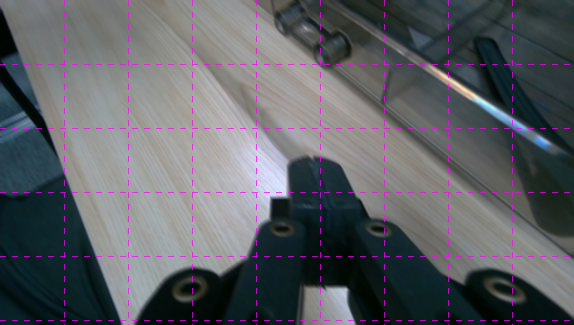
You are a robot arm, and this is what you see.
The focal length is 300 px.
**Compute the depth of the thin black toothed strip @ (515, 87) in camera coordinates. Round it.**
~10 centimetres

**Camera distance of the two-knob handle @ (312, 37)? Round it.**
~11 centimetres

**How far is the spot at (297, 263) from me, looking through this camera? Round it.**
~6 centimetres

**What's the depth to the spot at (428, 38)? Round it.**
~17 centimetres

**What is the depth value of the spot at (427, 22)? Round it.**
~17 centimetres

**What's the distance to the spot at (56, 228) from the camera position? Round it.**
~25 centimetres

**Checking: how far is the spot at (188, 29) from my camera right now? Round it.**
~25 centimetres

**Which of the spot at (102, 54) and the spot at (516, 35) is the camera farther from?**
the spot at (102, 54)

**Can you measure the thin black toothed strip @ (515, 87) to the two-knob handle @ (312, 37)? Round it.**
~8 centimetres

